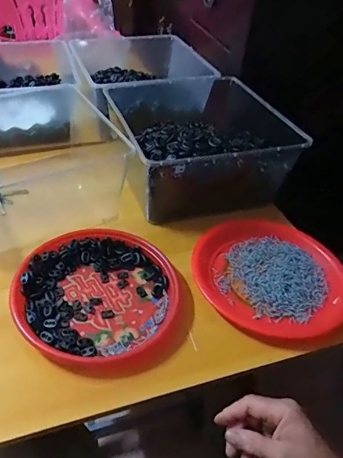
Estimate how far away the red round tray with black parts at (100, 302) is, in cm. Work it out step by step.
Endpoints: (8, 301), (191, 301)
True span: about 26.6 cm
Span in pixels = 191 - 8 = 183 px
Focal length: about 400 px
Distance from the camera = focal length * true span / span in pixels = 400 * 26.6 / 183 = 58.1 cm
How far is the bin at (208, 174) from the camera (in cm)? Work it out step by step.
Endpoints: (129, 139), (312, 140)
True span: about 36.7 cm
Span in pixels = sqrt((312 - 129)^2 + (140 - 139)^2) = 183 px
Distance from the camera = focal length * true span / span in pixels = 400 * 36.7 / 183 = 80.2 cm
